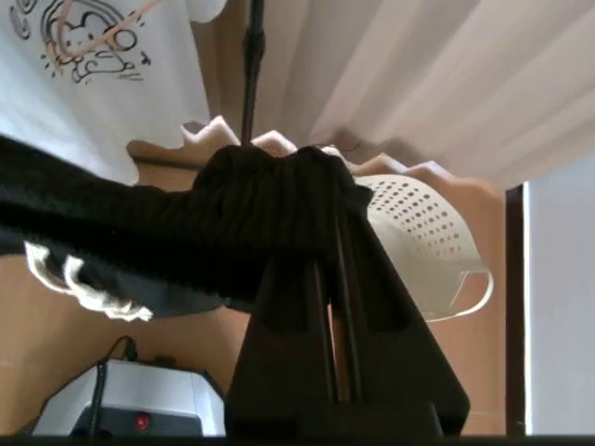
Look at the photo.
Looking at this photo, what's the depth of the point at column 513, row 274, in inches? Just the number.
56.0
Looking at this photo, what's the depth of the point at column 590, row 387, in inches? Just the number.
42.1
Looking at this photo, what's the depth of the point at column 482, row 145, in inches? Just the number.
48.4
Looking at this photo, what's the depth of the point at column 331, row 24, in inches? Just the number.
32.3
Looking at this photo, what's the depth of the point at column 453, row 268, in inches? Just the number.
44.9
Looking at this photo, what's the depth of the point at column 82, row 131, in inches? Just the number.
28.7
